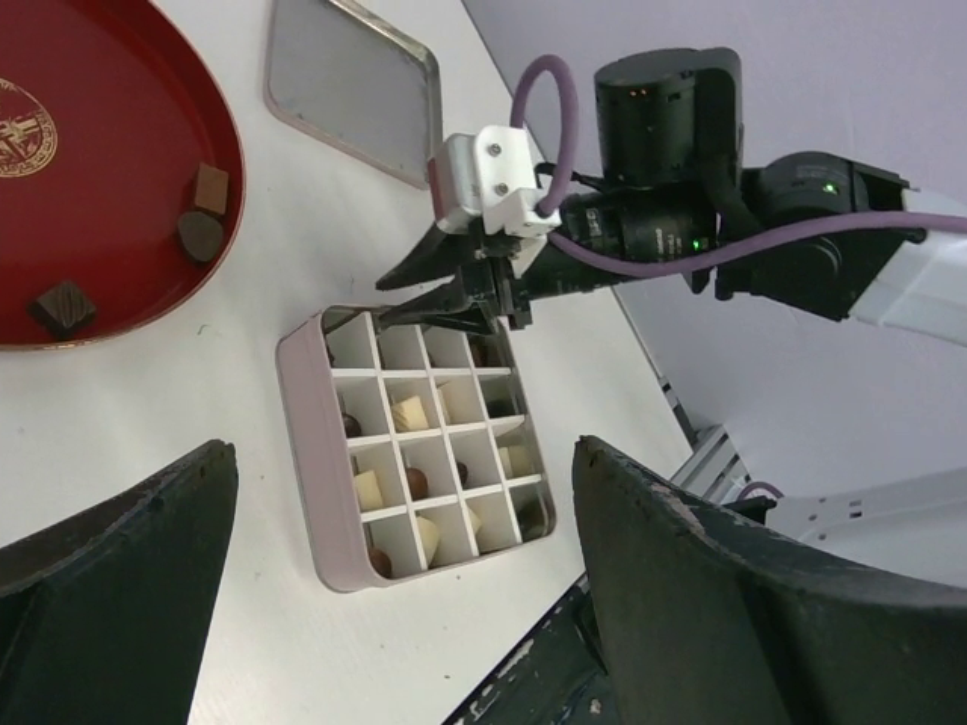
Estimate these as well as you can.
Q: Pushing it away from the image centre, which direction does the red plate at (33,117) go: right or left?
A: left
Q: For someone facing the lens head-on, which arm, left or right, would have to reach across their body to touch the red plate at (33,117)?
A: left
